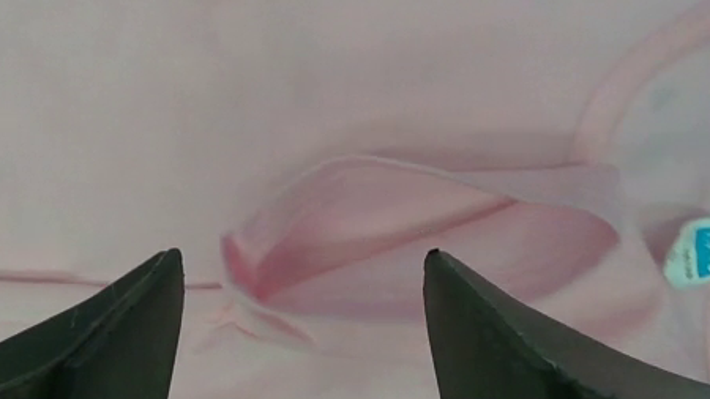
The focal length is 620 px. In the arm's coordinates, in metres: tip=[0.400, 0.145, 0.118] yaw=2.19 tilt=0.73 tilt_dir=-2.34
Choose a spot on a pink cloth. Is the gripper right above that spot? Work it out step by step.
Pink cloth: pixel (311, 44)
Spot straight below the gripper: (347, 196)
Offset right in the image ~ -0.014 m
Offset up in the image ~ 0.060 m
Image right, in the arm's axes = (cos(yaw), sin(yaw)) = (cos(2.19), sin(2.19)) = (-0.580, 0.814)
Image up, in the arm's axes = (-sin(yaw), cos(yaw)) = (-0.814, -0.580)
Move = offset right * image right + offset up * image up = -0.014 * (-0.580, 0.814) + 0.060 * (-0.814, -0.580) = (-0.041, -0.046) m
Goal = tip + move = (0.400, 0.145) + (-0.041, -0.046) = (0.359, 0.099) m
Distance to move = sqrt((-0.041)**2 + (-0.046)**2) = 0.062 m
Lined up (within 0.02 m)? 0.062 >= 0.02, so no
